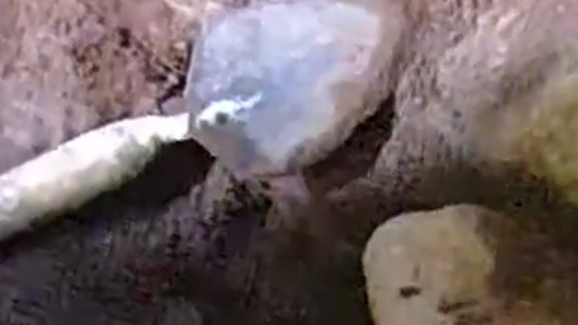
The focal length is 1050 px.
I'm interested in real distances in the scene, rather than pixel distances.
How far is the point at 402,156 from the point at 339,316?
10.0 centimetres

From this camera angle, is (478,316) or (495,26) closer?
(478,316)

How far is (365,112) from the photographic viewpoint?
566 millimetres

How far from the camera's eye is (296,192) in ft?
1.913

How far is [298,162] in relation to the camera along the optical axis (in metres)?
0.557

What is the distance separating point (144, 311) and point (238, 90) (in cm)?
14.9

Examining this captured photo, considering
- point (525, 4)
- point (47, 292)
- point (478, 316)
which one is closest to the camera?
point (478, 316)

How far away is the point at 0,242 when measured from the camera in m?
0.597

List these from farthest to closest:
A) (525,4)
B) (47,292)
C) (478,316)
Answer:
(47,292), (525,4), (478,316)

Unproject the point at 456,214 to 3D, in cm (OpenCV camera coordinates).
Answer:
(7.8, 2.4, 49.6)

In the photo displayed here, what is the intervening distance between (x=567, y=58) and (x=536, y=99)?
0.083 ft

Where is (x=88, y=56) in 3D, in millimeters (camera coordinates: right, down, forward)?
(-115, -61, 595)

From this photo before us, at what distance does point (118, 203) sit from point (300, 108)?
12.2 cm

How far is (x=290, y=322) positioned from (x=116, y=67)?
17.6 cm

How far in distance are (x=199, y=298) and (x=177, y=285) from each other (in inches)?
0.58

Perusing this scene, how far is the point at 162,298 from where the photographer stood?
607 mm

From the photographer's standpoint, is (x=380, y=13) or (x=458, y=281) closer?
(x=458, y=281)

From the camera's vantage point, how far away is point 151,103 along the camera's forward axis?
598 millimetres

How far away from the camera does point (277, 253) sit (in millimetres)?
597

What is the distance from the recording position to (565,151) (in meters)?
0.486

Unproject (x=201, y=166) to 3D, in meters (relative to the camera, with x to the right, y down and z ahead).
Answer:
(-0.049, 0.002, 0.592)

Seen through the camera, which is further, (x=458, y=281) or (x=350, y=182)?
(x=350, y=182)

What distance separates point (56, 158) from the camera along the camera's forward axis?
1.877 feet
